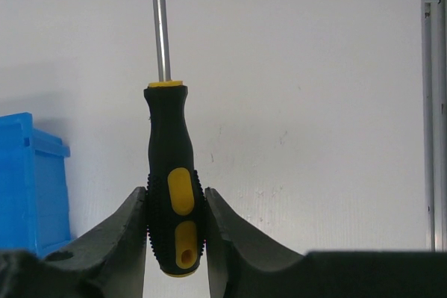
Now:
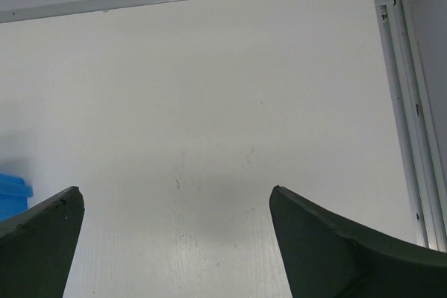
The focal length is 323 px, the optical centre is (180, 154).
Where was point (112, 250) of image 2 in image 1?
hidden
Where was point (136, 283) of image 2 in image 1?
hidden
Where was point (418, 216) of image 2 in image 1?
[429, 209]
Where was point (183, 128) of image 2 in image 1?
[222, 105]
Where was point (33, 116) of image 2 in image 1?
[73, 78]
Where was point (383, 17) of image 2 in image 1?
[426, 15]
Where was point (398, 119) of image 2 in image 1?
[424, 117]
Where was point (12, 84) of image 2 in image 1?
[52, 43]
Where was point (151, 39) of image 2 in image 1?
[196, 13]
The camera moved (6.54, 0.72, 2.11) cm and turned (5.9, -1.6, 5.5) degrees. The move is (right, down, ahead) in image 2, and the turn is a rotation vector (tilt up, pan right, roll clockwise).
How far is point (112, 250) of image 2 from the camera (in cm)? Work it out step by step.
Match in image 1: hidden, so can't triangulate
Estimated depth ≈ 43.6 cm
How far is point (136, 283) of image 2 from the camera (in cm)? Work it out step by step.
Match in image 1: hidden, so can't triangulate
Estimated depth ≈ 42.3 cm
